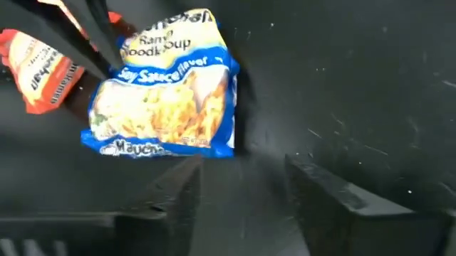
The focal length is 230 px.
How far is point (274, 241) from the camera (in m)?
0.141
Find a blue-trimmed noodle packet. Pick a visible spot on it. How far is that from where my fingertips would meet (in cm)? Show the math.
Where the fingertips would meet: pixel (249, 166), depth ≈ 10.9 cm
Blue-trimmed noodle packet: pixel (164, 104), depth ≈ 15.1 cm
Forward = object depth - fingertip depth = 15.1 - 10.9 = 4.2 cm
Right of the fingertips ≈ -5.1 cm
Down from the fingertips ≈ -3.3 cm
Distance = √(forward² + right² + down²) = √(4.2² + (-5.1)² + (-3.3)²) = 7.4 cm
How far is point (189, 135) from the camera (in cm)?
14.4
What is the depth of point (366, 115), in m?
0.134
